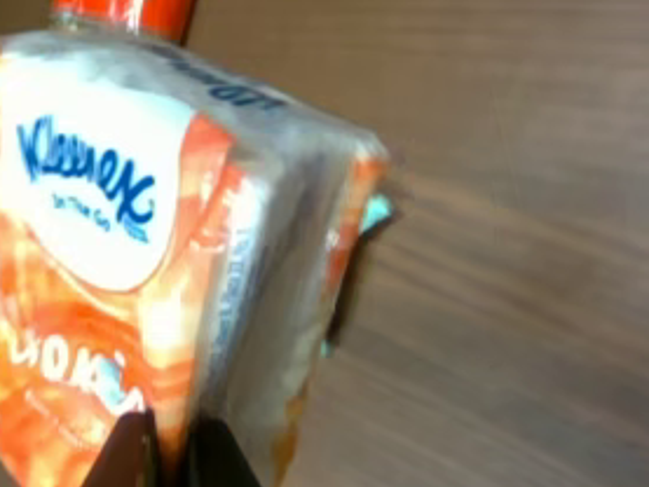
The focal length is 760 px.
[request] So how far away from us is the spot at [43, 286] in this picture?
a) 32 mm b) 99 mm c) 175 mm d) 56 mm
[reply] b) 99 mm
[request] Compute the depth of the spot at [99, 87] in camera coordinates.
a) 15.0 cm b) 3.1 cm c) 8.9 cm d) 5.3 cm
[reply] c) 8.9 cm
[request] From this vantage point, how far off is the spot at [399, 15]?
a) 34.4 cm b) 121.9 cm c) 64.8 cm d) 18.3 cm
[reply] a) 34.4 cm
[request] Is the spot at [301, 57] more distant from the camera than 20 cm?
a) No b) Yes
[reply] b) Yes
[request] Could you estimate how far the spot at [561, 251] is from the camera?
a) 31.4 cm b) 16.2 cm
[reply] a) 31.4 cm
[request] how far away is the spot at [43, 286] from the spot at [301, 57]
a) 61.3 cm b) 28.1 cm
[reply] b) 28.1 cm
